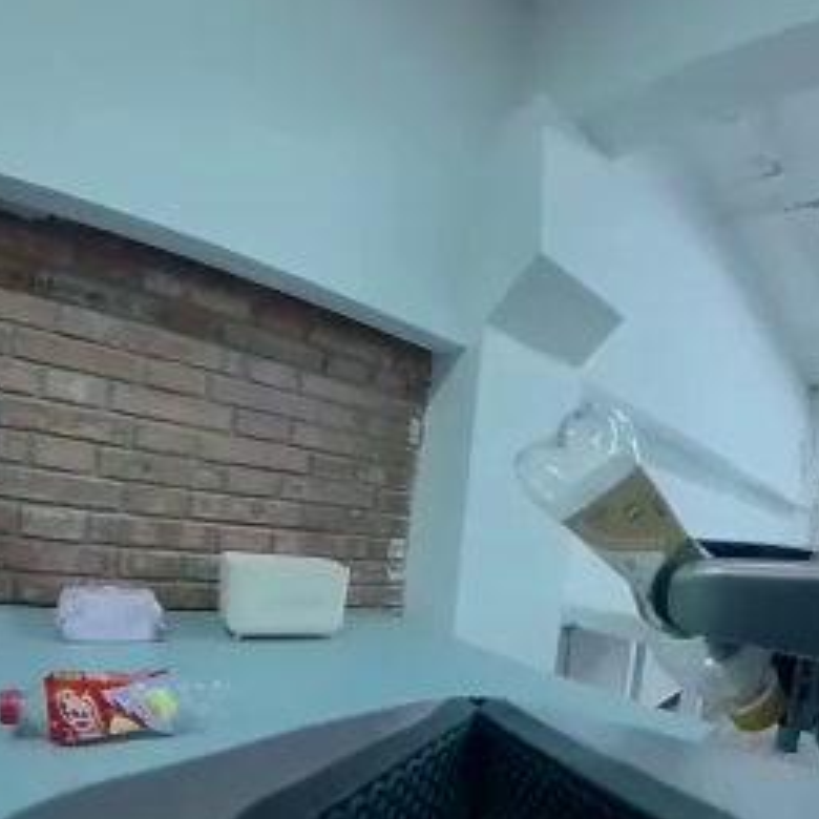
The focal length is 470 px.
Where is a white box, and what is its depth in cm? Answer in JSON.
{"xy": [269, 593], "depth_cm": 71.5}
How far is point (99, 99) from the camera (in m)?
0.538
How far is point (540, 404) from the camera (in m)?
1.236
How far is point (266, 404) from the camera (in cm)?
92.2
